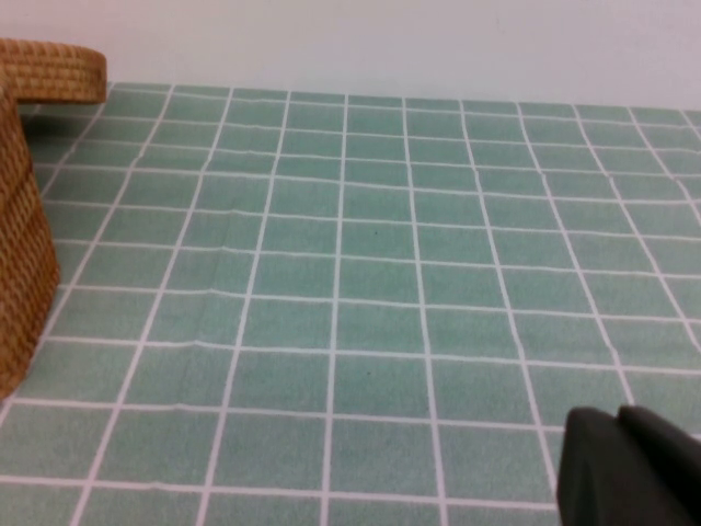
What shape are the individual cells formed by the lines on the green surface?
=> Four-sided, apparently square or rectangular.
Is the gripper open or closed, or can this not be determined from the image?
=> This cannot be determined with certainty, as only a dark, blurred part is visible at the edge of the image.
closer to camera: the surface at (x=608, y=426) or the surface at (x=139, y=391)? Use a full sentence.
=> Comparing how far the surface at (x=608, y=426) and the surface at (x=139, y=391) are from the camera, the nearer is the surface at (x=608, y=426).
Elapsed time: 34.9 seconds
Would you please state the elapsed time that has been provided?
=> The elapsed time is 34.9 seconds.
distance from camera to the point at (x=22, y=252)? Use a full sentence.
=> The distance from the camera to the point at (x=22, y=252) is 0.311 m.
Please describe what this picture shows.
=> The picture shows a green surface marked with a grid of pale lines, with brown woven wicker at the left edge, a dark object in the lower right corner and a plain pale background.
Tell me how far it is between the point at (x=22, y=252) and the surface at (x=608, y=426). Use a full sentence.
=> Going straight from the point at (x=22, y=252) to the surface at (x=608, y=426) covers 0.284 m.
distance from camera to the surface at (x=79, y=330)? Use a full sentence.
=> The camera is separated from the surface at (x=79, y=330) by 0.335 m.
